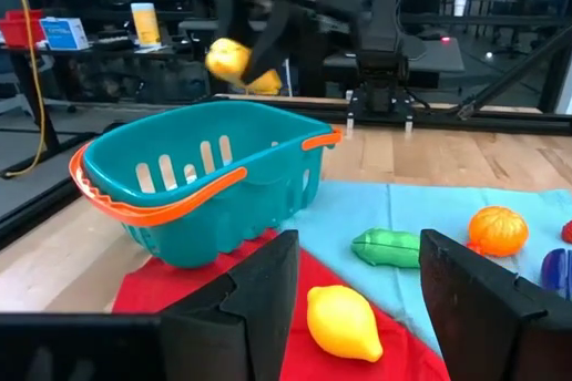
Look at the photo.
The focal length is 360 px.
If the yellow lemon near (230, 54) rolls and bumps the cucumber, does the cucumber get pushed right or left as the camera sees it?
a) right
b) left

a

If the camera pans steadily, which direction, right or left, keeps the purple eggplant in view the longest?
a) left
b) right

b

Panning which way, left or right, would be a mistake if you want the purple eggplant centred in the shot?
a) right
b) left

b

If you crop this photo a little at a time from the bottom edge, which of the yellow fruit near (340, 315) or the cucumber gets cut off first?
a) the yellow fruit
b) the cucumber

a

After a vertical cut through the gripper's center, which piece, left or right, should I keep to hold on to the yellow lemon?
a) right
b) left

b

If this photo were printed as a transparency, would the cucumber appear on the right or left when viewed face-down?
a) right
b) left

b

